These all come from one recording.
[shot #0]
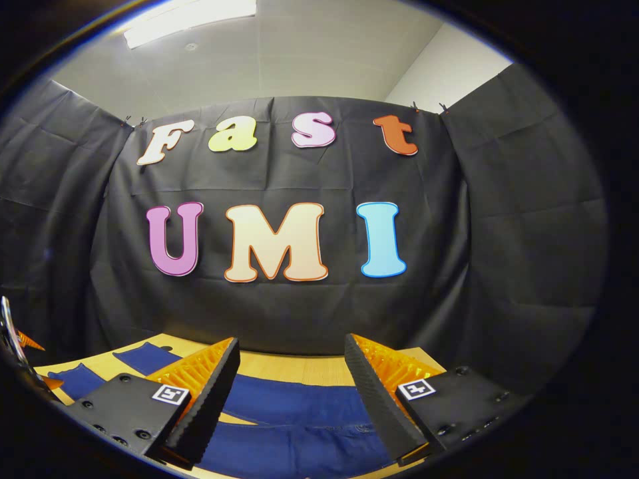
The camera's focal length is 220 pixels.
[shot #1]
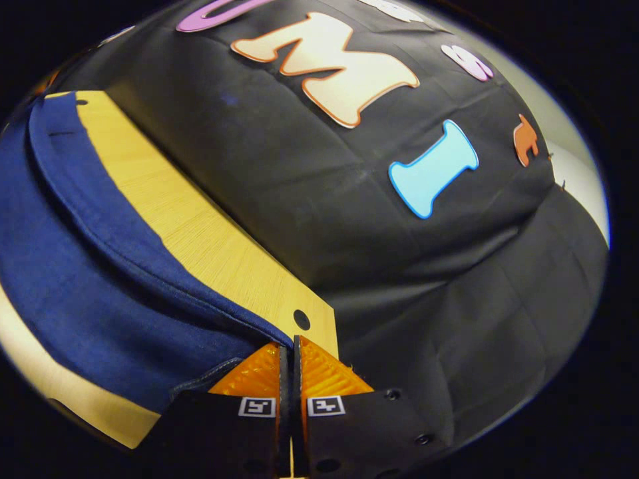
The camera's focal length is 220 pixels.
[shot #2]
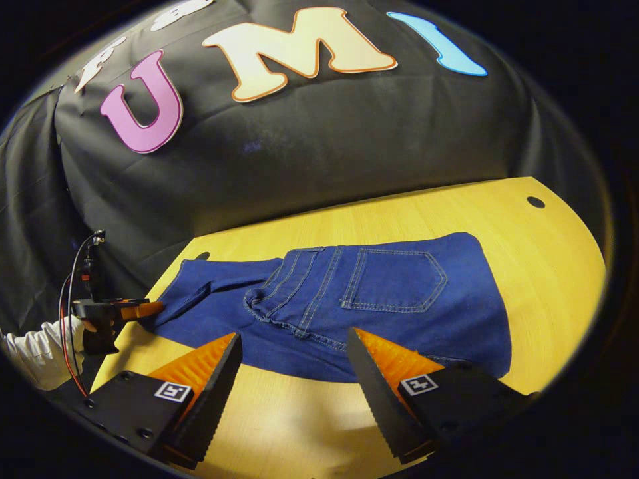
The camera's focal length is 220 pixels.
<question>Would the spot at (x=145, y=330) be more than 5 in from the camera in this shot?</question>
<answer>Yes</answer>
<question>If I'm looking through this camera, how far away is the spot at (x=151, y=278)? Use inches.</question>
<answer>27.4 in from the camera.</answer>
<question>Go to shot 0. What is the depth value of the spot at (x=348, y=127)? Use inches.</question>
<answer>It's 31.7 in away.</answer>
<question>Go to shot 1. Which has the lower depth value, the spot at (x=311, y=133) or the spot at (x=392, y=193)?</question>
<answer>Looks like the spot at (x=311, y=133).</answer>
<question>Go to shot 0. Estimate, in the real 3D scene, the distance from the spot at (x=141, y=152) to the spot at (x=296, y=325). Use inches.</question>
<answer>I get 45.7 in.</answer>
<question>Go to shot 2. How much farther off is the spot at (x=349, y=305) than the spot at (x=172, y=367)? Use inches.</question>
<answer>It's 6.6 in farther away.</answer>
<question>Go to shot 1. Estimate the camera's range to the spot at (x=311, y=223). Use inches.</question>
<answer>That's 19.2 in.</answer>
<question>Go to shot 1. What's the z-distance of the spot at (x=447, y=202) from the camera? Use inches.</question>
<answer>Somewhere near 19.1 in.</answer>
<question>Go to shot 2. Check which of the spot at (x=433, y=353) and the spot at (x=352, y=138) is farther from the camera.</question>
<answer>It's the spot at (x=352, y=138).</answer>
